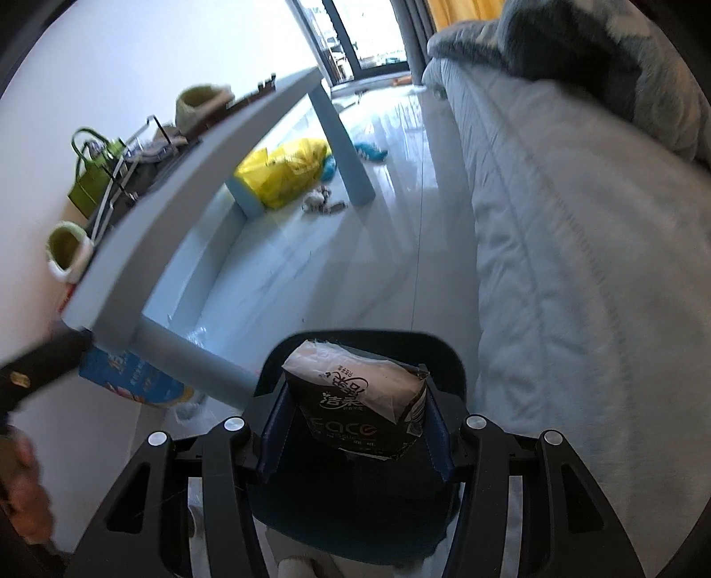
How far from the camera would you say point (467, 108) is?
1.187ft

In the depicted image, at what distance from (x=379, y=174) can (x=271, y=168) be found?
1.300ft

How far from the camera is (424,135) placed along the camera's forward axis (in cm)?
96.9

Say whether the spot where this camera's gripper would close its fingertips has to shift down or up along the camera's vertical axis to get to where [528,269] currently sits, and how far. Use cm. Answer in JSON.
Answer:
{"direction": "up", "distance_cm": 5.6}

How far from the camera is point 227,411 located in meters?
0.579

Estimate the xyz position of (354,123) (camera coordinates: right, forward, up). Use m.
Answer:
(-0.002, 1.234, 0.939)

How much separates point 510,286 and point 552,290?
0.183ft

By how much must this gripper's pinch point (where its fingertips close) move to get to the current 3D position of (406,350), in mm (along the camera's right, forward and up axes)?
(51, 139, -14)

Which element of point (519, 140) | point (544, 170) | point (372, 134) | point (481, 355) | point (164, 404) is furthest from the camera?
point (372, 134)

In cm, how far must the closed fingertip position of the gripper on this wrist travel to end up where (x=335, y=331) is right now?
16.3

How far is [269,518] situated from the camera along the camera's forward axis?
20.8 centimetres

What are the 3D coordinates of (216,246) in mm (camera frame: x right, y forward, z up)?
(-503, 891, 195)

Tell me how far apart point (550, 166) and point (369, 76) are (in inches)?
87.84

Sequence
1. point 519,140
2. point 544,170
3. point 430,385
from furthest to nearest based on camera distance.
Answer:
point 519,140 > point 544,170 > point 430,385

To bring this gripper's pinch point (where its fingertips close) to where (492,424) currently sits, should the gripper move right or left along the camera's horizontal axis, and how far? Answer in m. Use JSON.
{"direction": "right", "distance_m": 0.043}

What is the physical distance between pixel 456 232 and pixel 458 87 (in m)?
0.372

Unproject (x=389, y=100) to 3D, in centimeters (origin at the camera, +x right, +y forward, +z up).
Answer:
(21.0, 131.9, 120.3)

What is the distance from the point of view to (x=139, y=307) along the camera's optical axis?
208mm

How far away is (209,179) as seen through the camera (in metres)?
0.275

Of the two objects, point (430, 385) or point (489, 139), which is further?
point (489, 139)

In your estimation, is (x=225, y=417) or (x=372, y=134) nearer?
(x=225, y=417)

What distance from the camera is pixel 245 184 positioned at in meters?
0.891

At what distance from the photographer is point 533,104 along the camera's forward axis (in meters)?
0.157

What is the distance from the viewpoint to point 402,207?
0.767 m

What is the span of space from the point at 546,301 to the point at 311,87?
0.608 m

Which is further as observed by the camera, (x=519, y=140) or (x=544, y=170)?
(x=519, y=140)

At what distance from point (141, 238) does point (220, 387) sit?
0.219 m
